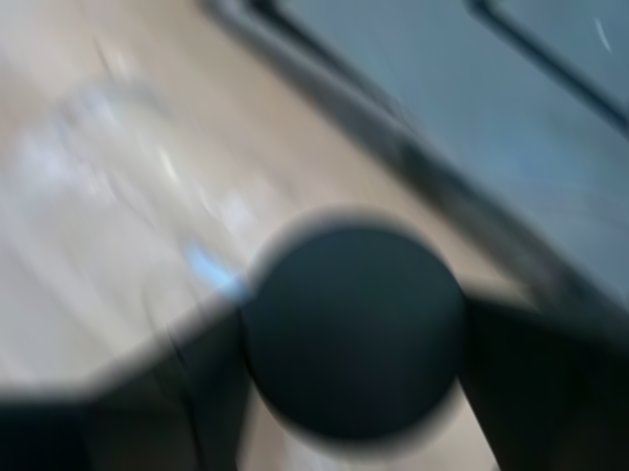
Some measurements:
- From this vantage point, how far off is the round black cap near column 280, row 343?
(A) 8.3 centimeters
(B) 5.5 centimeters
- (A)
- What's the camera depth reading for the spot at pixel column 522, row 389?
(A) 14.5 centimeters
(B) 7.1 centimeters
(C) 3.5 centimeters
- (B)
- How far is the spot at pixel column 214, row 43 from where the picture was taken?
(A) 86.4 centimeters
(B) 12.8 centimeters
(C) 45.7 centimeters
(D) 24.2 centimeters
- (D)
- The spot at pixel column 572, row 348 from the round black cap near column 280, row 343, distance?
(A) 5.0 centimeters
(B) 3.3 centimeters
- (A)
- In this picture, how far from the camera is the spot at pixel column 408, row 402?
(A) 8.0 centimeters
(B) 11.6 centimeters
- (A)
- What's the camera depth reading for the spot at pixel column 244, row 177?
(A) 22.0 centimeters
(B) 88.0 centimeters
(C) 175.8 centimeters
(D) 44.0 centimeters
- (A)
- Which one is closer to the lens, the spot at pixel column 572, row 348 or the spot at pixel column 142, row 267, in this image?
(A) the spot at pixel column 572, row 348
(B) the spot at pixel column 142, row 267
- (A)
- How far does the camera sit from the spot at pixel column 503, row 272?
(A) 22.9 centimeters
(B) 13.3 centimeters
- (A)
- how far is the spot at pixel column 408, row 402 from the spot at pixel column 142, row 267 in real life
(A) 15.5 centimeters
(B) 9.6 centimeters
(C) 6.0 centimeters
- (A)
